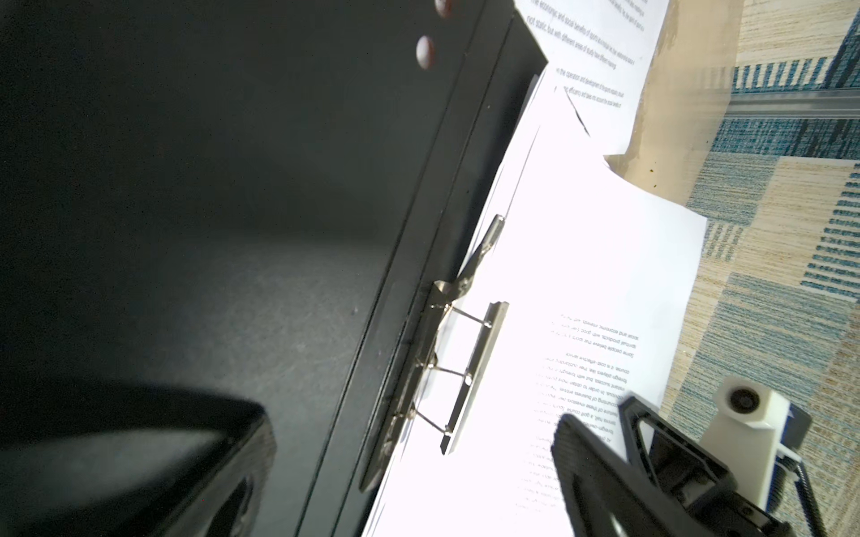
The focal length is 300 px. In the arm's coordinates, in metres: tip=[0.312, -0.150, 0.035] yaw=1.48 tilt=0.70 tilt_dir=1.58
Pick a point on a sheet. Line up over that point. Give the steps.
Sheet: pixel (595, 38)
Going straight down, the gripper lands at: (369, 384)
Gap right in the picture ≈ 0.139 m
Gap up in the picture ≈ 0.122 m
Picture right, in the arm's axes = (cos(yaw), sin(yaw)) = (cos(1.48), sin(1.48)) = (0.091, 0.996)
Picture up, in the arm's axes = (-sin(yaw), cos(yaw)) = (-0.996, 0.091)
Move = gap right × picture right + gap up × picture up = 0.139 × (0.091, 0.996) + 0.122 × (-0.996, 0.091) = (-0.109, 0.150) m
New position = tip + move = (0.312, -0.150) + (-0.109, 0.150) = (0.203, 0.000) m
Distance to move = √((-0.109)² + 0.150²) = 0.185 m
Lined up to begin with (within 0.02 m)? 0.185 ≥ 0.02, so no
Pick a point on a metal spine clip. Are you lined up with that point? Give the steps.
Metal spine clip: pixel (422, 362)
Going straight down, the gripper lands at: (369, 384)
Gap right in the picture ≈ 0.023 m
Gap up in the picture ≈ -0.001 m
Picture right, in the arm's axes = (cos(yaw), sin(yaw)) = (cos(1.48), sin(1.48)) = (0.091, 0.996)
Picture up, in the arm's axes = (-sin(yaw), cos(yaw)) = (-0.996, 0.091)
Move = gap right × picture right + gap up × picture up = 0.023 × (0.091, 0.996) + (-0.001) × (-0.996, 0.091) = (0.003, 0.023) m
New position = tip + move = (0.312, -0.150) + (0.003, 0.023) = (0.315, -0.127) m
Distance to move = √(0.003² + 0.023²) = 0.023 m
Lined up (within 0.02 m)? 0.023 ≥ 0.02, so no
